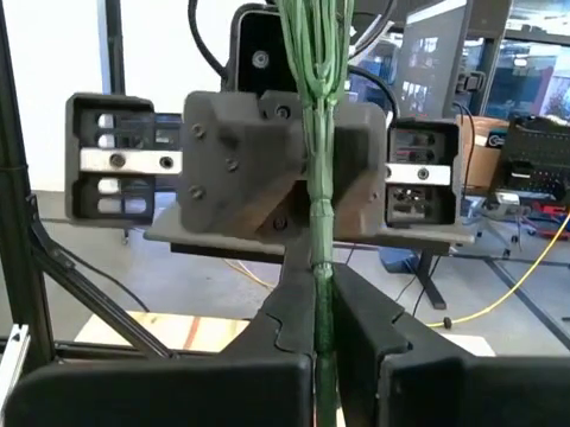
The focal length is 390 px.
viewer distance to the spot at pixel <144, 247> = 2.854 m
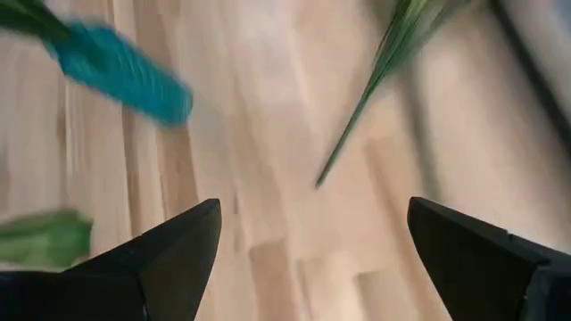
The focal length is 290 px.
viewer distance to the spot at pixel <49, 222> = 0.345 m
